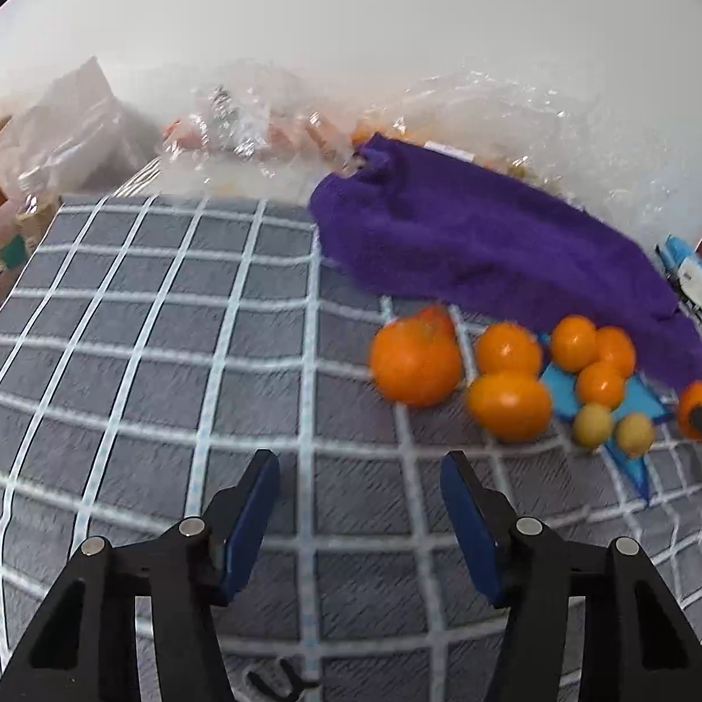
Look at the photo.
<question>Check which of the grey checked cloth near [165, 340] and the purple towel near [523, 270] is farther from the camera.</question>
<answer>The purple towel</answer>
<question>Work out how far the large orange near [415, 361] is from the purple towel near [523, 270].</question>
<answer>About 102 millimetres</answer>
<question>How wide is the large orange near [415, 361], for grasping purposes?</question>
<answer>About 40 millimetres</answer>
